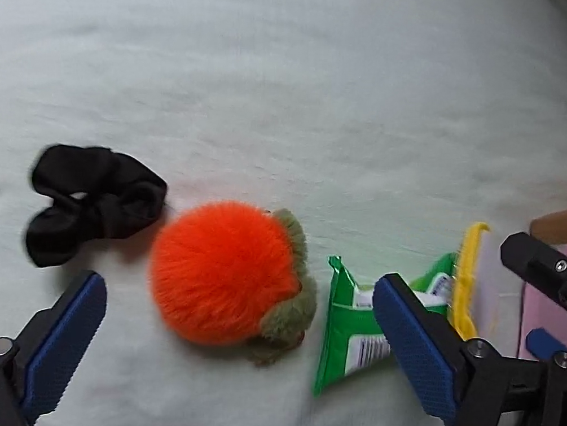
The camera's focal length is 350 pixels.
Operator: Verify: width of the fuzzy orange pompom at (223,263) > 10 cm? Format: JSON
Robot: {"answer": false}
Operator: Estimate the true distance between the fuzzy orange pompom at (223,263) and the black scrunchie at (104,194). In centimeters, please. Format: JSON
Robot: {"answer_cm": 7}
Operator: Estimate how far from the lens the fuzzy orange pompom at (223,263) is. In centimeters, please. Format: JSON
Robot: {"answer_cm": 14}
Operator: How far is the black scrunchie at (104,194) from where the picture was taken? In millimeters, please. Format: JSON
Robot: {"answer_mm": 157}
